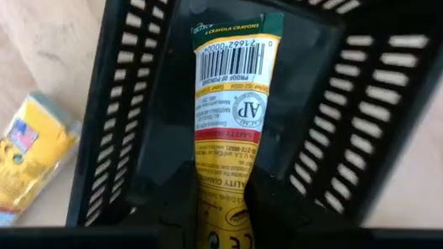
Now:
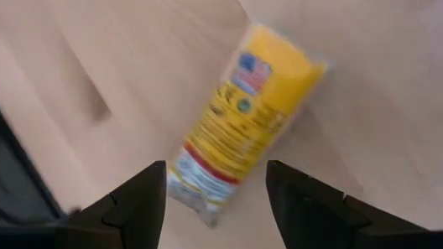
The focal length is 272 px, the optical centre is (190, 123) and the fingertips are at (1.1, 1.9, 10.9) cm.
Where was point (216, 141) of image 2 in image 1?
out of view
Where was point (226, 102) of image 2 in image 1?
[4, 154]
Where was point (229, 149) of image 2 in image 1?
[6, 189]
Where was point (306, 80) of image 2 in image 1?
[63, 145]
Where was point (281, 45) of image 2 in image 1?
[46, 117]
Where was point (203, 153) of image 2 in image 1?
out of view
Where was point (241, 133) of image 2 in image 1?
[15, 178]
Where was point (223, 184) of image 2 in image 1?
[4, 213]
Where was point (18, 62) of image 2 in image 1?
out of view
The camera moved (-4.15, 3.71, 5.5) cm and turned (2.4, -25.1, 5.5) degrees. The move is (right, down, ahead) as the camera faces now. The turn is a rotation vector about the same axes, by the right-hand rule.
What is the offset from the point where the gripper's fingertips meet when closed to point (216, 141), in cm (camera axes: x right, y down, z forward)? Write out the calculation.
In image 1: out of view, so can't triangulate
Estimated depth: about 11.8 cm
Right of the camera = (x - centre x) * depth / focal length = (216 - 190) * 11.8 / 272 = 1.1 cm
Down from the camera = (y - centre y) * depth / focal length = (141 - 123) * 11.8 / 272 = 0.8 cm
Offset = (right, down, depth) - fingertips = (1.1, 0.8, 11.8) - (1.1, 1.9, 10.9) = (0.0, -1.1, 0.9) cm
Is that point where the fingertips would close? maybe
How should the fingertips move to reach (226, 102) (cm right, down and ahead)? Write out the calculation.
In image 1: (4, 154)
Lens distortion: small
Without the rotation = (4, 154) rotated by (-2.4, 25.1, -5.5) degrees = (148, 170)
Shift in x = 148 - 226 = -78 px
Pixels from centre = 148 - 190 = -42 px
Depth = (focal length * move right - pixels from centre * move ahead) / shift = (272 * (-4.15) - (-42) * 5.5) / (-78) = (-1128.8 - (-231)) / (-78) = -897.8 / (-78) = 11.5 cm
Right of the camera = (x - centre x) * depth / focal length = (226 - 190) * 11.5 / 272 = 1.5 cm
Down from the camera = (y - centre y) * depth / focal length = (102 - 123) * 11.5 / 272 = -0.9 cm
Offset = (right, down, depth) - fingertips = (1.5, -0.9, 11.5) - (1.1, 1.9, 10.9) = (0.4, -2.8, 0.6) cm
Is that point where the fingertips would close? no
